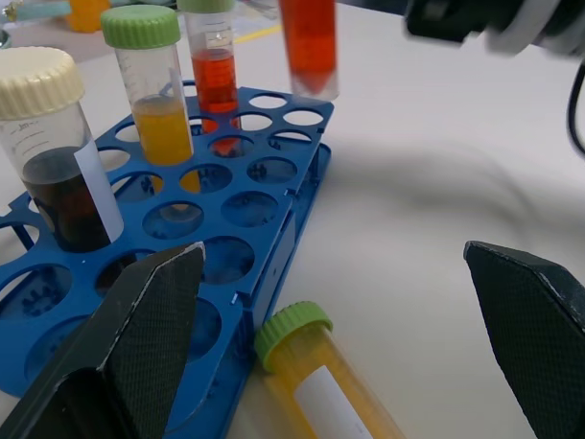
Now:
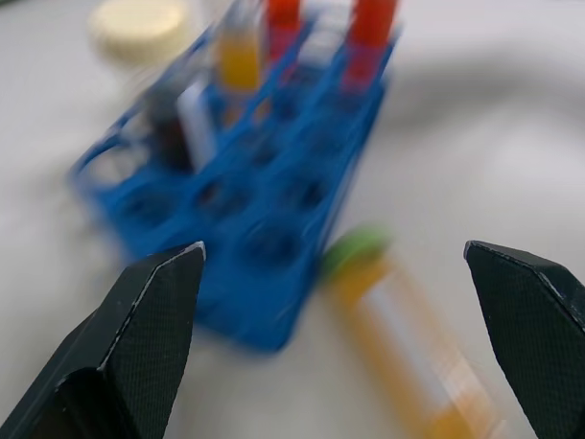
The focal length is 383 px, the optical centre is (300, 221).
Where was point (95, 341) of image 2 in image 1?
on the gripper
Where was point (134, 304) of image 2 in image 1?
on the gripper
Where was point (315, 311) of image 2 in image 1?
[250, 406]
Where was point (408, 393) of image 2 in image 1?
out of view
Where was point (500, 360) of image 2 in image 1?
on the gripper
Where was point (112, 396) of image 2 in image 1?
on the gripper
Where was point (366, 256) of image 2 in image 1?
[305, 331]
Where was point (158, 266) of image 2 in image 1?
on the gripper
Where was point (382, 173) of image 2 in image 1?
[324, 242]
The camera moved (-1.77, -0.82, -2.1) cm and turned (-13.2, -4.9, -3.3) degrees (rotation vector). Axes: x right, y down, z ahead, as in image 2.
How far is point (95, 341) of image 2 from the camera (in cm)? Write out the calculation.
Match in image 1: it moves with the camera, so can't triangulate
Depth ≈ 5.9 cm
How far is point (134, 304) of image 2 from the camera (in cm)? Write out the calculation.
Match in image 1: it moves with the camera, so can't triangulate
Depth ≈ 6.5 cm
